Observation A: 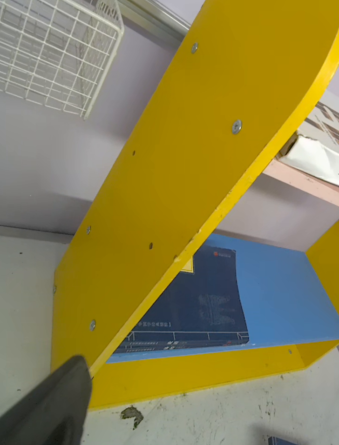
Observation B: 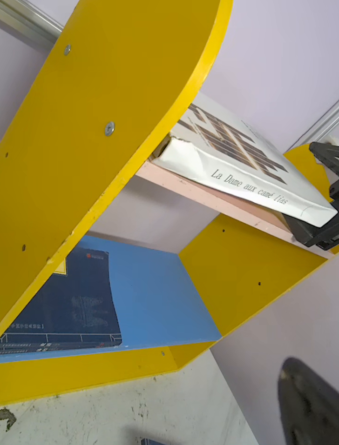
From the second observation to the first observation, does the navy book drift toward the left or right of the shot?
right

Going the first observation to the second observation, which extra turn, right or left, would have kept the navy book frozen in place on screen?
left

